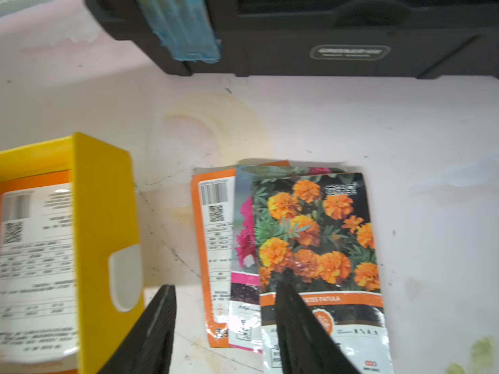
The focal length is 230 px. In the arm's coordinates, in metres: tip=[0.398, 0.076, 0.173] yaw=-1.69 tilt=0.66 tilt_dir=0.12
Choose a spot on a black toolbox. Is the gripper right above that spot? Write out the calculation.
Black toolbox: pixel (422, 22)
Going straight down, the gripper lands at: (249, 244)
Gap right in the picture ≈ 0.117 m
Gap up in the picture ≈ 0.142 m
Picture right, in the arm's axes = (cos(yaw), sin(yaw)) = (cos(-1.69), sin(-1.69)) = (-0.119, -0.993)
Picture up, in the arm's axes = (-sin(yaw), cos(yaw)) = (0.993, -0.119)
Move = gap right × picture right + gap up × picture up = 0.117 × (-0.119, -0.993) + 0.142 × (0.993, -0.119) = (0.127, -0.133) m
Target = tip + move = (0.398, 0.076) + (0.127, -0.133) = (0.525, -0.057) m
Length of the move = √(0.127² + (-0.133)²) = 0.184 m
Lined up (within 0.02 m)? 0.184 ≥ 0.02, so no
